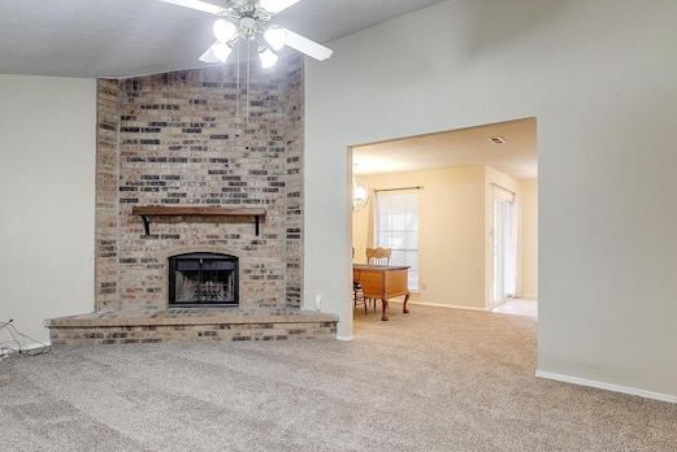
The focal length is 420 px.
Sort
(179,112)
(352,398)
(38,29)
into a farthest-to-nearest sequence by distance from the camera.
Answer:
(179,112)
(38,29)
(352,398)

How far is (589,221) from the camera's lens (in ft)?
10.3

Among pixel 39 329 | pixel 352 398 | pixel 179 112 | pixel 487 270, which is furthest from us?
pixel 487 270

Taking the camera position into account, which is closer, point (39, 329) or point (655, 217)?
point (655, 217)

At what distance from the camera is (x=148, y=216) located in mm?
4527

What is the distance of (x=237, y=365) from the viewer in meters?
3.38

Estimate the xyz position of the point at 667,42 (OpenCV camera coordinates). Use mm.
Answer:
(2102, -1175, 2928)

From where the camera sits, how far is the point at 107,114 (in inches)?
175

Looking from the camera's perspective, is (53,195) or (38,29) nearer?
(38,29)

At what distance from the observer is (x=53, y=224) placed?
409 cm

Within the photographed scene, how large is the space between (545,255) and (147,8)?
356 cm

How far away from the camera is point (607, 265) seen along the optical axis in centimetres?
306

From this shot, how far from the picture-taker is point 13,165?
3.88m

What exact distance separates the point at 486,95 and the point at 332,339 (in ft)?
8.70

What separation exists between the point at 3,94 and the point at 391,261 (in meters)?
6.01

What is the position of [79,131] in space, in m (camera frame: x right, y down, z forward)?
(-2.70, -0.98, 4.27)

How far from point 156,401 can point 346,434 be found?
1.27 meters

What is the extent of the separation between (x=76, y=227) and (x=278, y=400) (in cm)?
304

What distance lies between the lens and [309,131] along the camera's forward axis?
15.0ft

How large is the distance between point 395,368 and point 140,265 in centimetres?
294

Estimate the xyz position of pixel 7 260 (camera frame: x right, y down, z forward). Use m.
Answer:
(-3.17, 0.33, 3.81)

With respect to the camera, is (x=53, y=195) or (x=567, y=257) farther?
(x=53, y=195)

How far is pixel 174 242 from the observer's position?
458 centimetres
